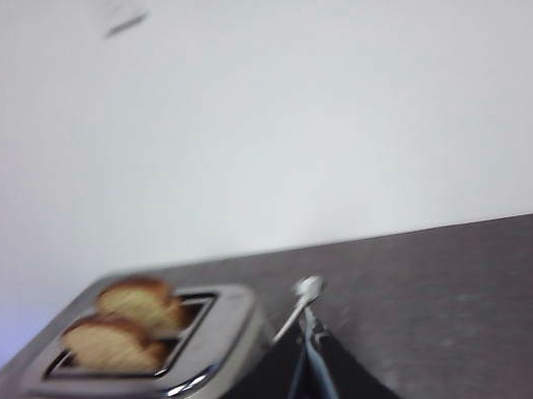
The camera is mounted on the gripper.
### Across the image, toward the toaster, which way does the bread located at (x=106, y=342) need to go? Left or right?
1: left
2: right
2

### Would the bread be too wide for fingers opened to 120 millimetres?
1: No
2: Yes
1

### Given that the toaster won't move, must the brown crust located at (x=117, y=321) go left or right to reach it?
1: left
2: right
2

